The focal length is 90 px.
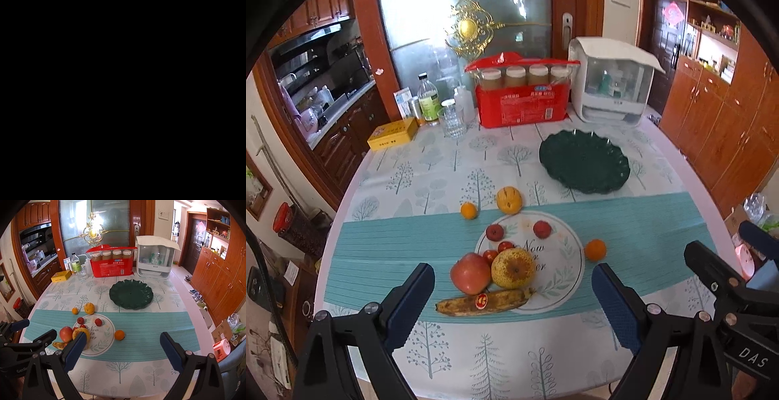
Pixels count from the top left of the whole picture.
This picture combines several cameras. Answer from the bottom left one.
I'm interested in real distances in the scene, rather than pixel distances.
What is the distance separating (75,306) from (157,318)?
426 millimetres

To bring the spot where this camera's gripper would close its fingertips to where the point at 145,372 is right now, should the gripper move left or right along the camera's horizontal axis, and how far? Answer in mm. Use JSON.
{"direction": "right", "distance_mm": 74}

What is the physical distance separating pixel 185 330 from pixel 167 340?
368 millimetres

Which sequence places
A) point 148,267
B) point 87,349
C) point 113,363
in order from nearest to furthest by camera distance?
point 113,363
point 87,349
point 148,267

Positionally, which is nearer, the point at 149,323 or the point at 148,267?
the point at 149,323

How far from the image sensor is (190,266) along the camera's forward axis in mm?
2203

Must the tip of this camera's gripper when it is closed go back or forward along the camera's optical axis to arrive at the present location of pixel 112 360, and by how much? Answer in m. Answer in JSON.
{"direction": "forward", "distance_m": 0.165}

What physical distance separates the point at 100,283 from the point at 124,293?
0.646 ft

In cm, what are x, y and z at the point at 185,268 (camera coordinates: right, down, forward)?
(210.2, -124.7, 248.9)

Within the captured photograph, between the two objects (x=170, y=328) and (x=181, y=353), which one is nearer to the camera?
(x=181, y=353)

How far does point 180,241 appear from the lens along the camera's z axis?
82.83 inches

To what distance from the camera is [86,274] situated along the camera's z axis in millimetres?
647

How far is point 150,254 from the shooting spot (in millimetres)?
533

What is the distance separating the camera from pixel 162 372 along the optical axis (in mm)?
252

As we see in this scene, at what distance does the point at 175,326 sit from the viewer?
1.250 feet

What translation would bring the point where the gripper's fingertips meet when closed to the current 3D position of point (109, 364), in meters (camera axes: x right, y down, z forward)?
(-0.048, 0.172, 0.155)

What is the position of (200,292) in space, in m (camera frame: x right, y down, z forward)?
(1.673, -0.284, 1.516)

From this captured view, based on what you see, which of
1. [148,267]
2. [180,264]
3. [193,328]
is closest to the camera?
[193,328]

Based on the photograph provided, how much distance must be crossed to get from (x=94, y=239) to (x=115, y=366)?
33.20 inches

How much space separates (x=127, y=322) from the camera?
0.406m

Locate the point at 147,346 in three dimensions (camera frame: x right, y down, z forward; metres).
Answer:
(0.093, 0.155, 0.330)

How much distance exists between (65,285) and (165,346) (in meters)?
0.739

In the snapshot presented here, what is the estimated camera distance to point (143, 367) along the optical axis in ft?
0.897

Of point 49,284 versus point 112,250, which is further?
point 49,284

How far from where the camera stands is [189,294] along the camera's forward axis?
0.532 m

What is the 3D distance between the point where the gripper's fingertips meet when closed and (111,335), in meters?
0.252

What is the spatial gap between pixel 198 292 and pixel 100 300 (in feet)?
6.582
